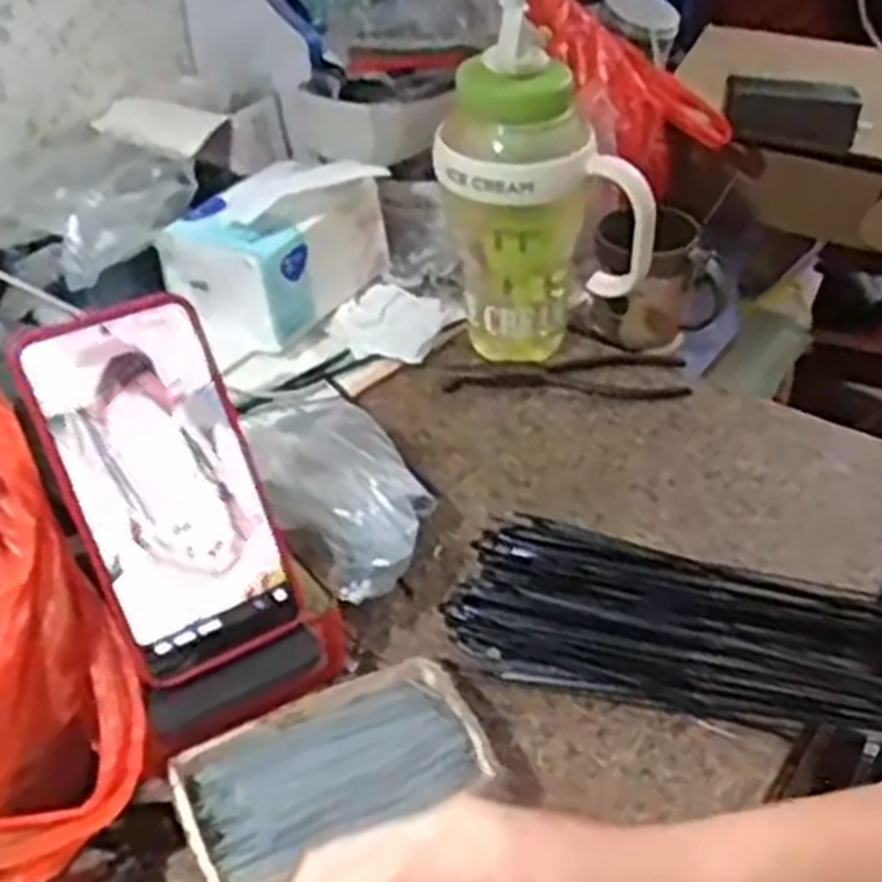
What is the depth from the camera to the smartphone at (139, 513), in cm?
48.4
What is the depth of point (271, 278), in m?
0.74
